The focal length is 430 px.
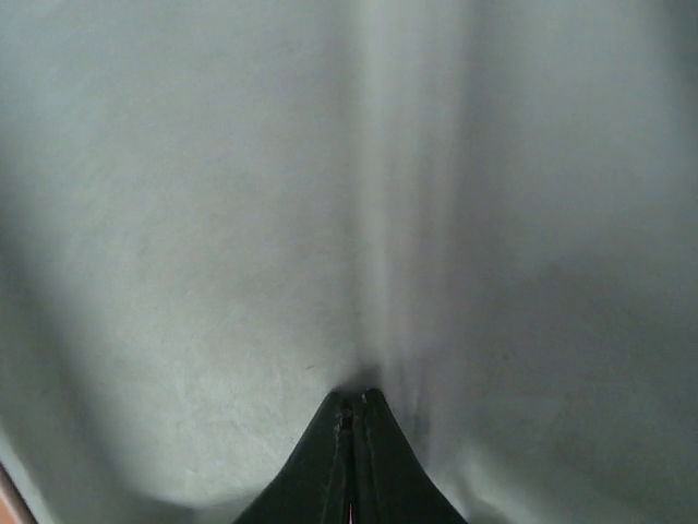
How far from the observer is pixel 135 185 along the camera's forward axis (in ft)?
0.247

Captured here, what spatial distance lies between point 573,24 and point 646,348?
61mm

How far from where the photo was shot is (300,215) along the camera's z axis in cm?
7.7

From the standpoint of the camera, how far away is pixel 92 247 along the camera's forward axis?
0.080 metres

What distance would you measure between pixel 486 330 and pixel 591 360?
0.073 feet

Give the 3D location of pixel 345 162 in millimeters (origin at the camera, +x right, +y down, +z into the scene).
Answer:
(-1, -17, 74)

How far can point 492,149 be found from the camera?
0.231 feet

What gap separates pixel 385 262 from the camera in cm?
8.1

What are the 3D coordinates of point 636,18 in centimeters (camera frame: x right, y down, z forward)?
(4.1, -3.5, 6.1)

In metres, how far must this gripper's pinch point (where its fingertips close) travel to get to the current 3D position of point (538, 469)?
0.045

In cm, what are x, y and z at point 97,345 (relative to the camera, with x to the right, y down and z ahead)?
(-5.2, 1.8, 8.8)

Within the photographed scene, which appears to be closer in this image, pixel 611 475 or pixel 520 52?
pixel 520 52

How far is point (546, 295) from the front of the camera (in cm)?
8.0

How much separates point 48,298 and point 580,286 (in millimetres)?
103

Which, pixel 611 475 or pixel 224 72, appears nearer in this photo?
pixel 224 72

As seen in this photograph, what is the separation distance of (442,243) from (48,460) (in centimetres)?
10.0

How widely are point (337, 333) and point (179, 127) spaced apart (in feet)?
0.156

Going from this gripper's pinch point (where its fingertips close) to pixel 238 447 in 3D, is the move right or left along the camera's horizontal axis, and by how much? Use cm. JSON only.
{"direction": "left", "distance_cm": 2.7}

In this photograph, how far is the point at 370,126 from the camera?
0.071 m

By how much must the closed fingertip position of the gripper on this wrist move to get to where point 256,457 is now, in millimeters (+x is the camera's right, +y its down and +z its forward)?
(-23, 13, 2)

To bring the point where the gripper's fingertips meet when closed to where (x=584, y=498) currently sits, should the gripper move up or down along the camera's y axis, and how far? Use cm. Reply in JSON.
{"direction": "down", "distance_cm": 2.3}

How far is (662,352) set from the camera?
82 mm

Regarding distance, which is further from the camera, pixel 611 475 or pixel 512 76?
pixel 611 475

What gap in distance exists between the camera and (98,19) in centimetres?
6.5
